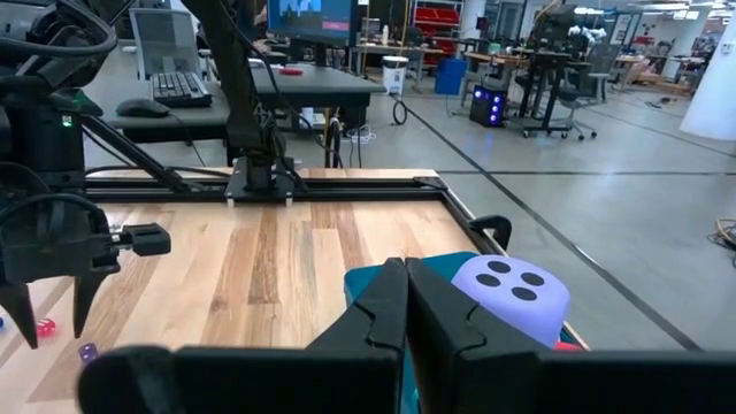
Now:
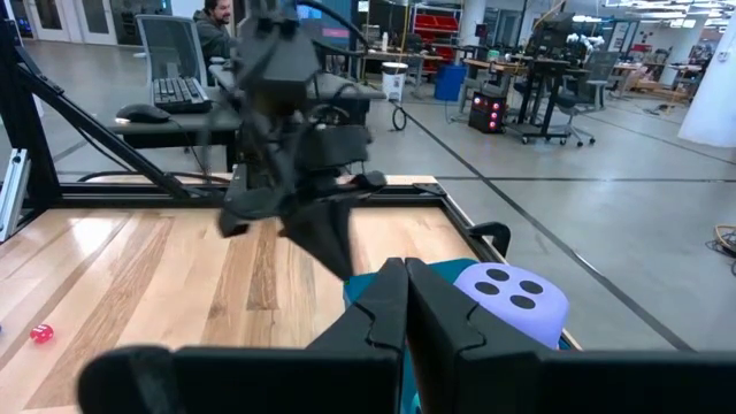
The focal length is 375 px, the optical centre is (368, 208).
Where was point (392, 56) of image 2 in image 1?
[393, 50]
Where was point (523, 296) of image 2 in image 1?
[525, 288]
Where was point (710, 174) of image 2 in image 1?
[711, 167]
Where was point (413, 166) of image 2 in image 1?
[413, 159]
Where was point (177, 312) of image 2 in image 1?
[178, 306]
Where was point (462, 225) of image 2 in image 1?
[463, 219]
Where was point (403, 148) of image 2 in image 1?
[403, 142]
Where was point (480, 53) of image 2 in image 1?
[481, 46]
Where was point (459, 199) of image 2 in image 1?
[460, 193]
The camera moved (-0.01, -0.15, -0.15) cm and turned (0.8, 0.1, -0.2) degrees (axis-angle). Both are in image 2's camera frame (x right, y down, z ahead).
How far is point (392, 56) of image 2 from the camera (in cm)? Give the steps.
In image 1: (393, 50)
Lens distortion: small
Corrected for the turn = (393, 50) rotated by (-0.8, -0.1, 0.2) degrees = (393, 56)
Parallax in x = 393 − 392 = 1 px, too small to triangulate
Depth by eye ≈ 500.9 cm
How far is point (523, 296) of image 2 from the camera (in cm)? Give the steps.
In image 1: (525, 288)
Lens distortion: small
Corrected for the turn = (525, 288) rotated by (-0.8, -0.1, 0.2) degrees = (524, 294)
Parallax in y = 294 − 296 = -2 px, too small to triangulate
Depth by eye ≈ 27.2 cm
